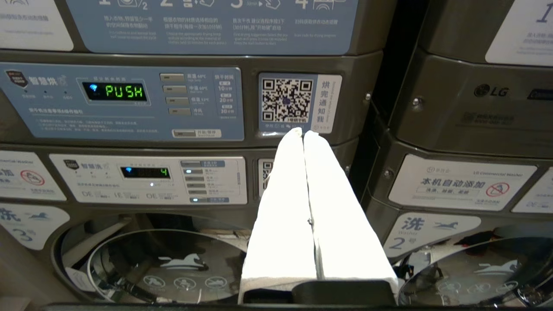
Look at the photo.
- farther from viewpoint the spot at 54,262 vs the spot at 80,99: the spot at 54,262
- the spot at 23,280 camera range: 28 inches
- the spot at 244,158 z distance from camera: 16 inches
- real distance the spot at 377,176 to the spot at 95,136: 17 inches
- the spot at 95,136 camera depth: 15 inches
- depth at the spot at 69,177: 17 inches
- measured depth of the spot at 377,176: 19 inches
